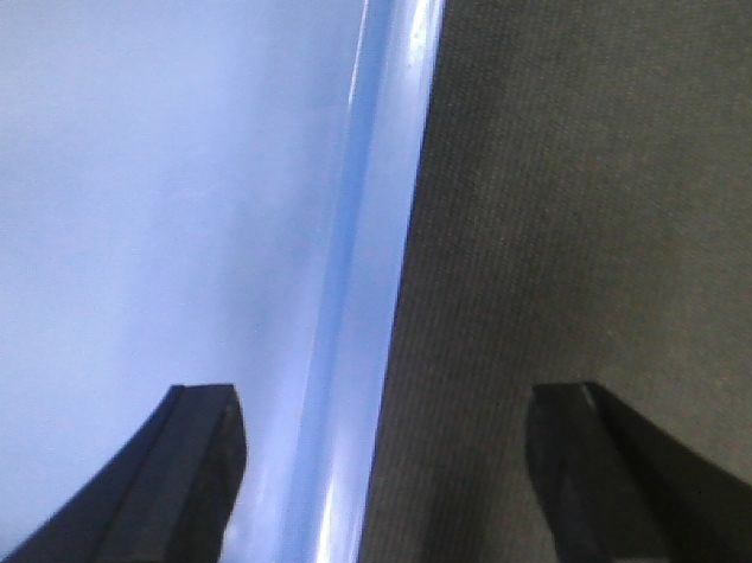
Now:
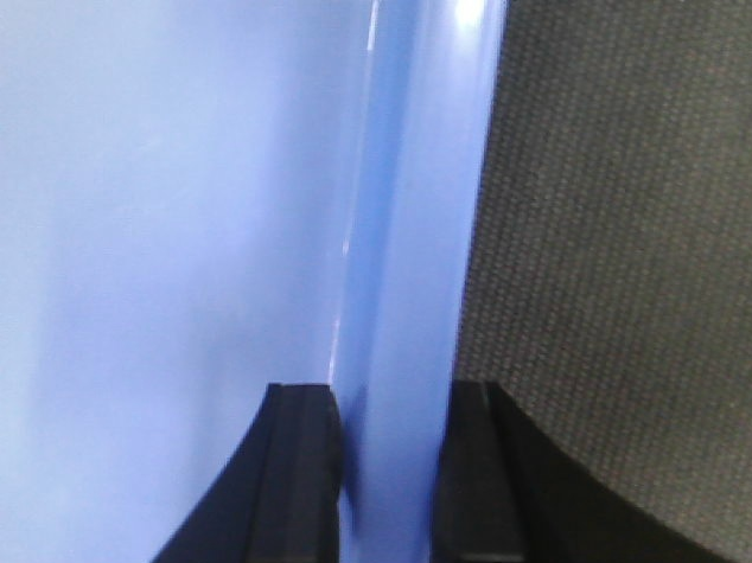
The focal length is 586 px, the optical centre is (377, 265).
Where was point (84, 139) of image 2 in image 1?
[180, 153]
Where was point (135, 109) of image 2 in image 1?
[215, 134]
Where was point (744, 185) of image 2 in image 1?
[616, 190]
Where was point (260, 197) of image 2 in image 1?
[296, 193]
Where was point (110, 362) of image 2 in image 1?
[189, 304]
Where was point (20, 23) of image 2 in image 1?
[142, 76]
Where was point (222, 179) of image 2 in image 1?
[271, 181]
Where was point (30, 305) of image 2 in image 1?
[136, 264]
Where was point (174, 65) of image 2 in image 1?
[242, 106]
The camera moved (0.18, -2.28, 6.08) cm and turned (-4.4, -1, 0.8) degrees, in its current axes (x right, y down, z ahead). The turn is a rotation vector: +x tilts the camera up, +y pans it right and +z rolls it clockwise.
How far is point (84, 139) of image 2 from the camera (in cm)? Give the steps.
In image 1: (180, 153)
Lens distortion: small
With the camera's turn undone = (180, 153) rotated by (4.4, 1, -0.8) degrees = (186, 109)
Disparity in x = 186 − 84 = 102 px
Pixels from centre = 186 − 377 = -191 px
Depth = (focal length × move right − pixels from centre × move ahead) / disparity = (586 × 0.18 − (-191) × 6.08) / 102 = (105.48 − (-1161.28)) / 102 = 1266.76 / 102 = 12.4 cm
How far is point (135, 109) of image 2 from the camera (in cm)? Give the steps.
In image 1: (215, 134)
Lens distortion: small
With the camera's turn undone = (215, 134) rotated by (4.4, 1, -0.8) degrees = (221, 89)
Disparity in x = 221 − 135 = 86 px
Pixels from centre = 221 − 377 = -156 px
Depth = (focal length × move right − pixels from centre × move ahead) / disparity = (586 × 0.18 − (-156) × 6.08) / 86 = (105.48 − (-948.48)) / 86 = 1053.96 / 86 = 12.3 cm
